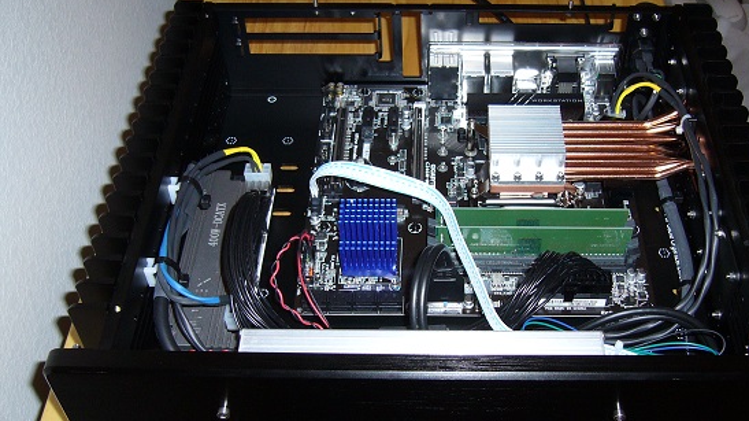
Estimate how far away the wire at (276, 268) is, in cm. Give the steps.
Endpoints: (295, 234), (314, 329)
Real size ≈ 6.4 cm
Apparent size = √((314 - 295)² + (329 - 234)²) = 97 px
Focal length ≈ 890 px
Depth = focal length · real size / apparent size = 890 · 6.4 / 97 = 58.7 cm
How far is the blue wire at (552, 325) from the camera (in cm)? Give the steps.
Endpoints: (522, 327), (577, 328)
Real size ≈ 3.4 cm
Apparent size = √((577 - 522)² + (328 - 327)²) = 55 px
Depth = focal length · real size / apparent size = 890 · 3.4 / 55 = 55.0 cm
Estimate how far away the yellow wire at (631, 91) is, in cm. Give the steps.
Endpoints: (613, 110), (659, 85)
Real size ≈ 4.1 cm
Apparent size = √((659 - 613)² + (110 - 85)²) = 52 px
Depth = focal length · real size / apparent size = 890 · 4.1 / 52 = 70.2 cm
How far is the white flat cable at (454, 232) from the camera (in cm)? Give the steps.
Endpoints: (309, 179), (511, 328)
Real size ≈ 16.5 cm
Apparent size = √((511 - 309)² + (328 - 179)²) = 251 px
Depth = focal length · real size / apparent size = 890 · 16.5 / 251 = 58.5 cm
